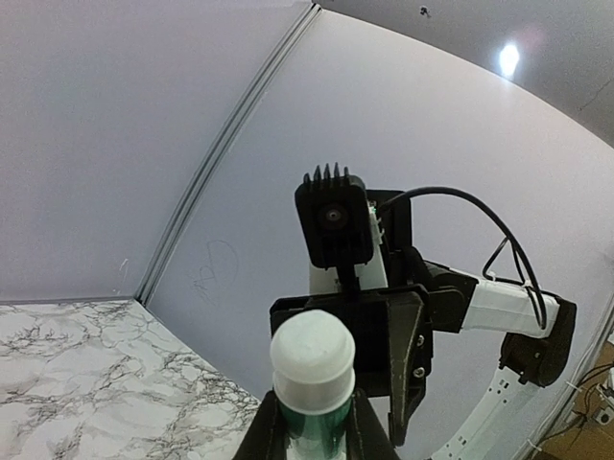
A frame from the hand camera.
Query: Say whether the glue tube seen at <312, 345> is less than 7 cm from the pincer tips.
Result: Yes.
